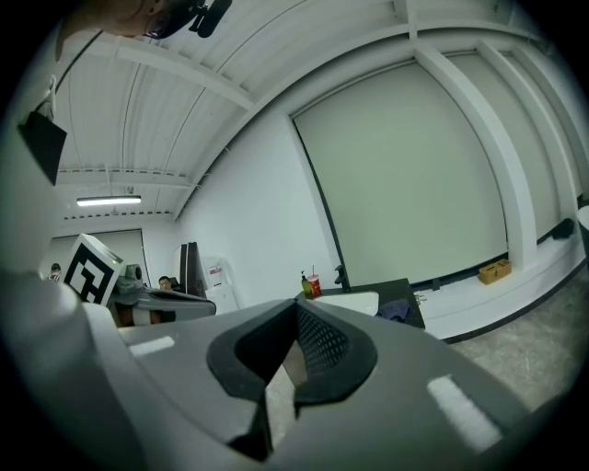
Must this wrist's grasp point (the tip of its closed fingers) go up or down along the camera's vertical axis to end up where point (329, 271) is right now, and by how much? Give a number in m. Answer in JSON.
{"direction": "down", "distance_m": 0.254}

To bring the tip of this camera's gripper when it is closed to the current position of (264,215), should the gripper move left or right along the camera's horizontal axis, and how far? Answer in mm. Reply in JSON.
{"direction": "left", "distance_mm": 342}

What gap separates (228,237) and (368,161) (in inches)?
70.50

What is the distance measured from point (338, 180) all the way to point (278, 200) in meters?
0.569

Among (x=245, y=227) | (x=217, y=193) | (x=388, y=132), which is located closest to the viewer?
(x=388, y=132)

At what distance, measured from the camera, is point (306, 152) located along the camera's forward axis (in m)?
1.257

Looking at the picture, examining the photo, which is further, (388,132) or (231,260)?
(231,260)

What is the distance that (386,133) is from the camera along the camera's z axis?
871 mm

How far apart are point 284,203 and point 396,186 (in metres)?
0.942

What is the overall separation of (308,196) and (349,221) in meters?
0.406

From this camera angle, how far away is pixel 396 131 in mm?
824

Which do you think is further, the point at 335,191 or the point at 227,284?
the point at 227,284

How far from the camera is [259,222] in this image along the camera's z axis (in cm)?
139.6

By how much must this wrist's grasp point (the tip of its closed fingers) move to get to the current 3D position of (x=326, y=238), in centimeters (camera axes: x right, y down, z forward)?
(22.7, -1.5, 99.6)

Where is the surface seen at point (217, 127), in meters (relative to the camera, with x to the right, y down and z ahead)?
(-1.023, -1.339, 1.323)

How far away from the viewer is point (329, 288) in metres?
1.092

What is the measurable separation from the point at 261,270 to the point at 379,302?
1.189 metres

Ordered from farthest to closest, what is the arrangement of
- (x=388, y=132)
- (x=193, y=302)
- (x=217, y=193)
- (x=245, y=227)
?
(x=217, y=193), (x=245, y=227), (x=388, y=132), (x=193, y=302)

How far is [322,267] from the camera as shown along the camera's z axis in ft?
3.629

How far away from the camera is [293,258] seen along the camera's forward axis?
1.240 metres

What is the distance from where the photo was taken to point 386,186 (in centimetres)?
95.2

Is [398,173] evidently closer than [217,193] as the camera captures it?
Yes

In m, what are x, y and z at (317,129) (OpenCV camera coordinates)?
(0.175, -1.029, 1.156)

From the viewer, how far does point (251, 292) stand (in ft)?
5.244

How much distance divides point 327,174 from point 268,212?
0.663 metres

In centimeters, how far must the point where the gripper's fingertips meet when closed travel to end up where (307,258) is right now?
107.5

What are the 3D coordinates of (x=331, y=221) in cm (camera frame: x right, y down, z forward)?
(29.6, -11.6, 122.7)
